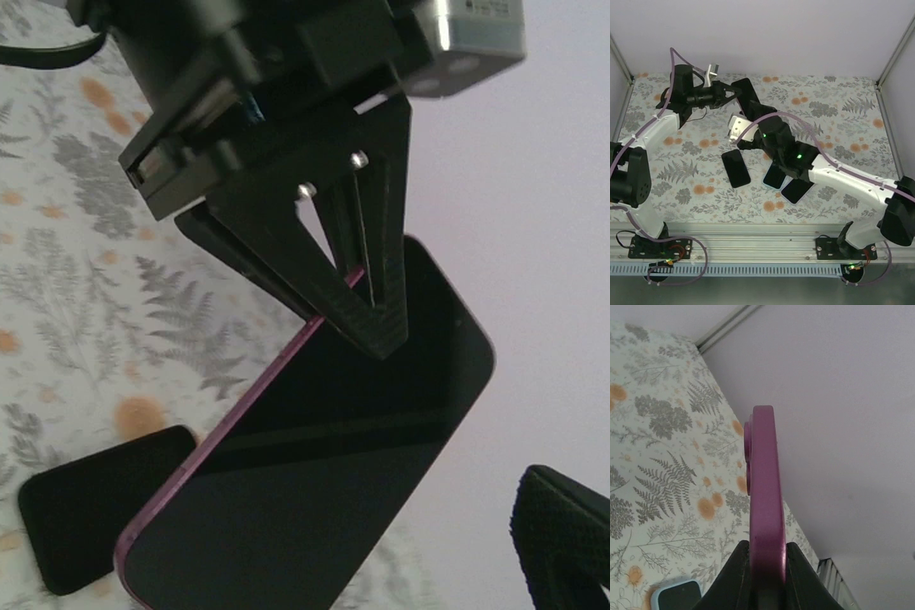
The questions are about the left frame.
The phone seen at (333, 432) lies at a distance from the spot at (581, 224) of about 38.1 centimetres.
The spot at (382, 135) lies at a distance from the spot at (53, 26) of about 55.8 centimetres.
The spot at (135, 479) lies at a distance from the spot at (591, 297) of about 39.3 centimetres.
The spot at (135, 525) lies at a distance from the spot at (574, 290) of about 43.9 centimetres.
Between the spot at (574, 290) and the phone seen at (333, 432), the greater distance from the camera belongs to the spot at (574, 290).
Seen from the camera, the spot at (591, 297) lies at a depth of 47.9 centimetres.
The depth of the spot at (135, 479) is 38.6 centimetres.
